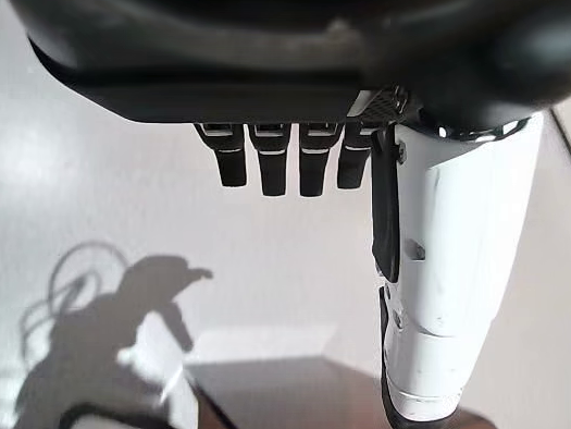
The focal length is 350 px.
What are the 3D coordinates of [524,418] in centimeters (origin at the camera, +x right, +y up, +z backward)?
(56.4, -48.1, -81.6)

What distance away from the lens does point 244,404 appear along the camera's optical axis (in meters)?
0.57

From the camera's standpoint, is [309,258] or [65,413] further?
[309,258]

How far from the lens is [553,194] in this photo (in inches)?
43.60

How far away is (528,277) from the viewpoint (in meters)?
0.95

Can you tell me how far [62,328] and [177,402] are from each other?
197 mm

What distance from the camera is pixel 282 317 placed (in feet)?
2.10

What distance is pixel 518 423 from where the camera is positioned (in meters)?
0.80

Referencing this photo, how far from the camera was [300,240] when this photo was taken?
0.69m

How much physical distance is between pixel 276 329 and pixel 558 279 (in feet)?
2.92

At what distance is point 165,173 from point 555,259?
109.9 centimetres

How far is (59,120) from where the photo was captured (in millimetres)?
577

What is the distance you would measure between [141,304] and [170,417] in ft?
0.56

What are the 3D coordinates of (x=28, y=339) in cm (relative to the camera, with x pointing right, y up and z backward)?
(-34.5, -16.8, -48.7)

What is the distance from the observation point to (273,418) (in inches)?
23.13

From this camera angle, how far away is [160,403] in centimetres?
52.7

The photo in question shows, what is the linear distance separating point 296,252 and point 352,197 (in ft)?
0.63

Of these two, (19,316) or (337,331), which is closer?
(19,316)

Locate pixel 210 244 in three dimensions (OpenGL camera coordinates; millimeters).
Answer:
(-131, -53, -622)

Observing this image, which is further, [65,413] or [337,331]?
[337,331]

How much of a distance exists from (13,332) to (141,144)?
33.1 centimetres
